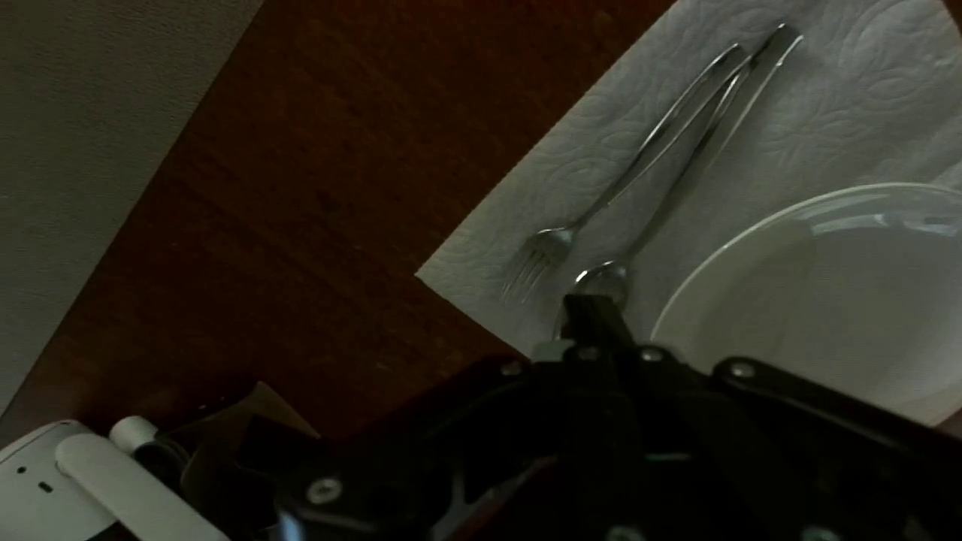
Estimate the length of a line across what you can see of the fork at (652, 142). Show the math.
Physical span ≈ 18.0 cm
Opposite edges: (500, 295), (744, 51)
Span in pixels = √((744 − 500)² + (295 − 51)²) = 345 px
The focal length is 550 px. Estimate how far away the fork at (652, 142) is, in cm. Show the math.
Depth = focal length × physical span / span in pixels = 550 × 18.0 / 345 = 28.7 cm
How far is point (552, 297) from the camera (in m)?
0.34
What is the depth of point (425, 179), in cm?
29.8
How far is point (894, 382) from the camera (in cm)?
36.9
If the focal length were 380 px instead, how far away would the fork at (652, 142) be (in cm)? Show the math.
Depth = focal length × physical span / span in pixels = 380 × 18.0 / 345 = 19.8 cm
